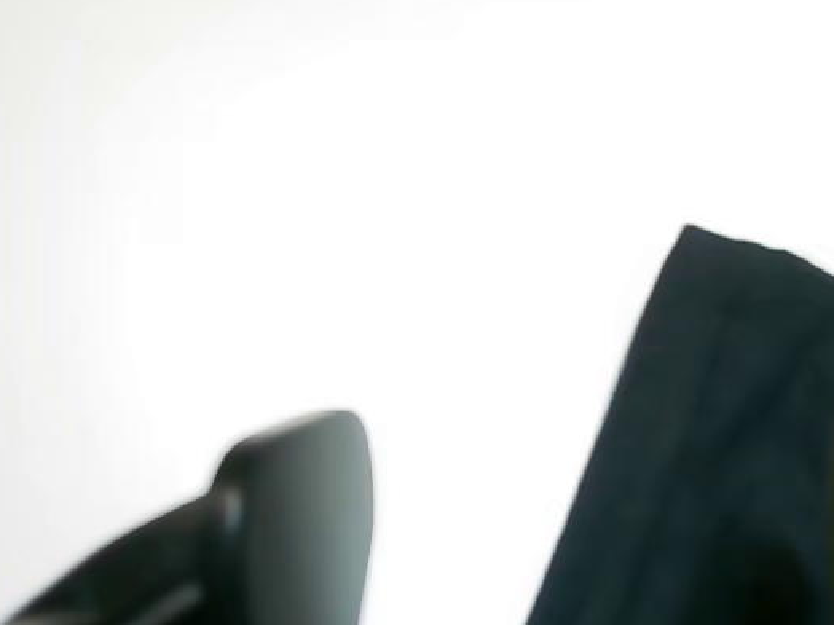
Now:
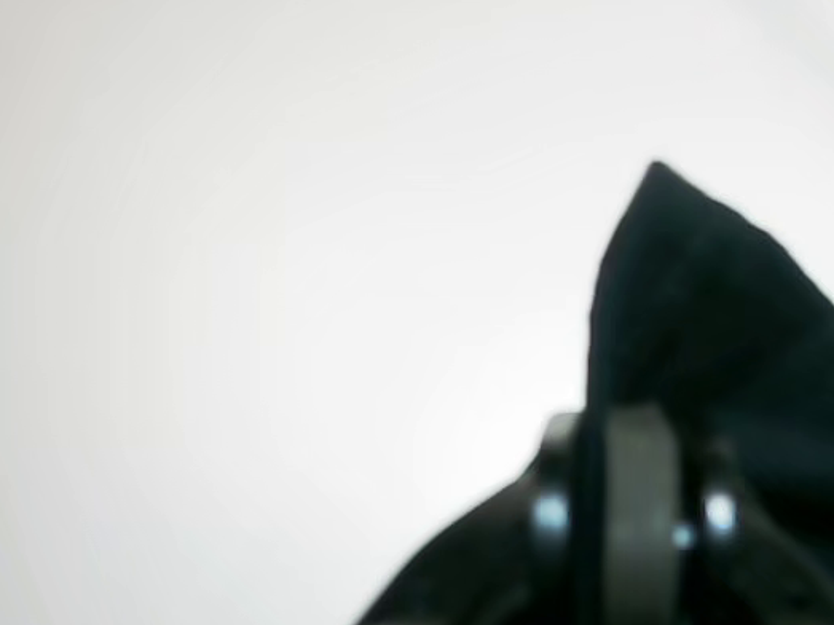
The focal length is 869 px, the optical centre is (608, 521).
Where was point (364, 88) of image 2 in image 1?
[413, 39]
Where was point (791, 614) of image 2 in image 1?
on the gripper
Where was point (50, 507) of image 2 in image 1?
out of view
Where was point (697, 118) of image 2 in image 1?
out of view
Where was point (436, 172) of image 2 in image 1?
[509, 167]
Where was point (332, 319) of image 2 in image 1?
[372, 358]
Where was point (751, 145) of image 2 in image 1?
out of view
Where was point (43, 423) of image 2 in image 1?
out of view
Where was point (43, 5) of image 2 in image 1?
out of view
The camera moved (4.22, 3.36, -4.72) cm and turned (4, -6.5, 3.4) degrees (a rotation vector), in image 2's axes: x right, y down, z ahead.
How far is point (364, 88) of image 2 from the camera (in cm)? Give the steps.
Same point in image 1: (413, 39)
Lens distortion: small
With the camera's turn undone = (413, 39) rotated by (-4, 6.5, -3.4) degrees = (494, 133)
Parallax in x = 494 - 364 = 130 px
Pixels from centre = 494 - 608 = -114 px
Depth = (focal length · move right - pixels from centre · move ahead) / parallax = (869 · 4.22 - (-114) · (-4.72)) / 130 = (3667.18 - 538.08) / 130 = 3129.1 / 130 = 24.1 cm
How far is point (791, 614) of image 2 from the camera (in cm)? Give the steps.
Same point in image 1: it moves with the camera, so can't triangulate
Depth ≈ 8.7 cm
